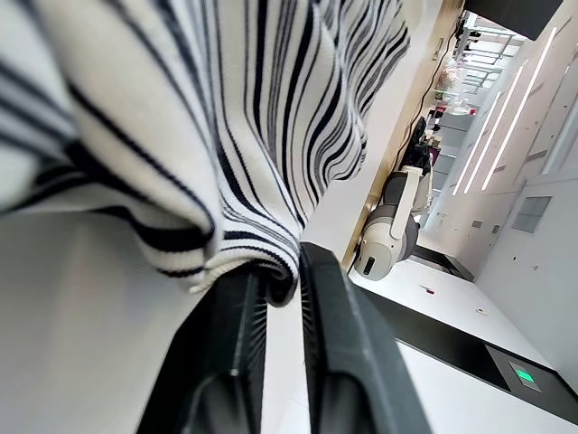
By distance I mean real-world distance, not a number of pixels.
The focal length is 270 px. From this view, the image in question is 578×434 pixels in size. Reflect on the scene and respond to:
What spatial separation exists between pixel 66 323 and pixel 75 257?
0.062 feet

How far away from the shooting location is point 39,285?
0.205ft

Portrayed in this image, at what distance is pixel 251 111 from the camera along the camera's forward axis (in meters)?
0.080

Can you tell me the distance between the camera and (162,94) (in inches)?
2.03

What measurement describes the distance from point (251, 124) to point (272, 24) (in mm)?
25

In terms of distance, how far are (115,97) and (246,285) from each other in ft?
0.154

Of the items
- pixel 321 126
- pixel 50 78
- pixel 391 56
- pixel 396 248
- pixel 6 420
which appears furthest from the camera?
pixel 396 248

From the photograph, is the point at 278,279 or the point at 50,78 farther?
the point at 278,279

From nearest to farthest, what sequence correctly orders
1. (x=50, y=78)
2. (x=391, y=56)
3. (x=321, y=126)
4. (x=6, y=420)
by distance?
(x=50, y=78), (x=6, y=420), (x=321, y=126), (x=391, y=56)

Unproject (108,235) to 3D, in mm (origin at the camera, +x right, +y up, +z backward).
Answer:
(-46, 0, -71)

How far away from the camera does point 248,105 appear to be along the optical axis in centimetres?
7.9

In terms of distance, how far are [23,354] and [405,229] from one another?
0.550 metres

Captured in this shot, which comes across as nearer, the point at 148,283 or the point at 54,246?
the point at 54,246

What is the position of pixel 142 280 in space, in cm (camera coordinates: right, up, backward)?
(-4.4, -1.4, -8.5)

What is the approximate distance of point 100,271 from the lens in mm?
74

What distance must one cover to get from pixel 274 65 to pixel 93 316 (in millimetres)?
87

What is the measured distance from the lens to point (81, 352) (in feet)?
0.256

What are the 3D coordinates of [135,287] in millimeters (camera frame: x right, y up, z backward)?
(-46, -17, -84)

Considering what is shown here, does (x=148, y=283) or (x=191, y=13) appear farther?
(x=148, y=283)

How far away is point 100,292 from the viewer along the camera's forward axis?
0.249 feet

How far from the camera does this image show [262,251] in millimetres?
78

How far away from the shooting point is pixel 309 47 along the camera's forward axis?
3.13 inches

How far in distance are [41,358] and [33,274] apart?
0.96 inches
